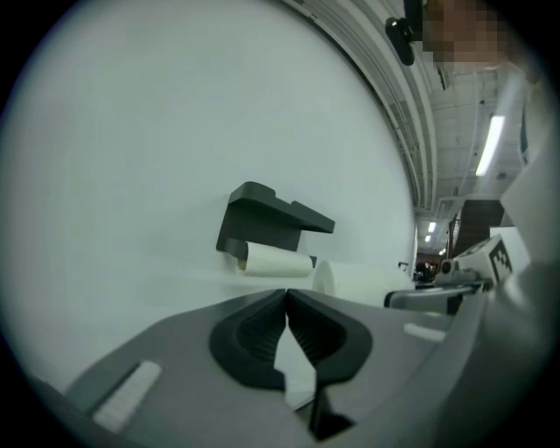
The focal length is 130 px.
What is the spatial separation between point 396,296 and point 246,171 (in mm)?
279

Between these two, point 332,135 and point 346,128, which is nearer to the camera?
point 332,135

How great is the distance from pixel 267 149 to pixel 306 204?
0.15m

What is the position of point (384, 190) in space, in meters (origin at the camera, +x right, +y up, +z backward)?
(0.642, 0.211, -0.691)

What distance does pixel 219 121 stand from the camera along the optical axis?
19.4 cm

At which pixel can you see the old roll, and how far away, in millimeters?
[276,260], 165 millimeters

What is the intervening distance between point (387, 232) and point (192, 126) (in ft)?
3.40

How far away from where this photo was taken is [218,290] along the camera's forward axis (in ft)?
0.66

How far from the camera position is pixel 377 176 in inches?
24.19

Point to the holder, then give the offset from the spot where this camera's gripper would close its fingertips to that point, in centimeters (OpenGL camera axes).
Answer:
(267, 219), offset (-3.6, 6.3, -14.2)

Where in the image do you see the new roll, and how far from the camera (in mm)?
[350,280], 118 mm

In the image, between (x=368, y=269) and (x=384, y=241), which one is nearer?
(x=368, y=269)

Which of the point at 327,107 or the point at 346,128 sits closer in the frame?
the point at 327,107

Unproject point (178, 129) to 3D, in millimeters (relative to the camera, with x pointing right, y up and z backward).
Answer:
(-172, 159, -158)

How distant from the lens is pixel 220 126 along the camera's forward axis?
0.20 m

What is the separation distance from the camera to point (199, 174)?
186 millimetres

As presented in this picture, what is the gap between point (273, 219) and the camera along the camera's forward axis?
0.26m

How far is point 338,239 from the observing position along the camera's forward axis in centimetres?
39.0

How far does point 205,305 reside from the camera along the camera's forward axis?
0.614 ft

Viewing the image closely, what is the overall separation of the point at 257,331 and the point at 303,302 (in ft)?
0.12
